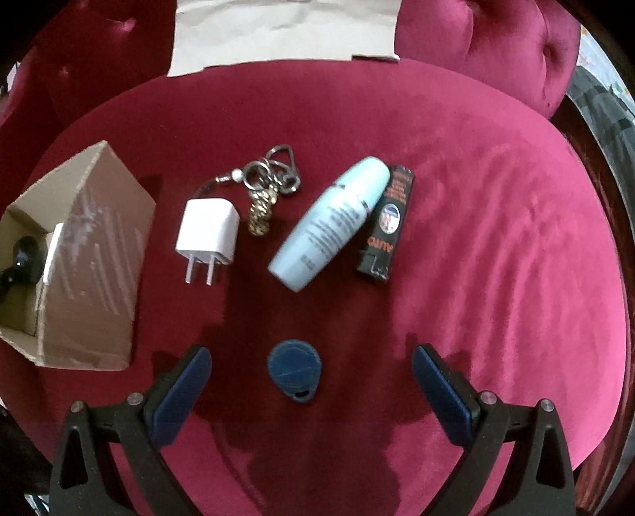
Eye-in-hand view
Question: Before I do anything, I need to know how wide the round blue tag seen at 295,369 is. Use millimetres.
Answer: 30 millimeters

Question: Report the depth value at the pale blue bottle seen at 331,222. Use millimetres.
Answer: 116 millimeters

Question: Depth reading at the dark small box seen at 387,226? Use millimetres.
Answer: 128 millimeters

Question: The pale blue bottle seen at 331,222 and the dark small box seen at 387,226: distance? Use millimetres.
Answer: 34 millimeters

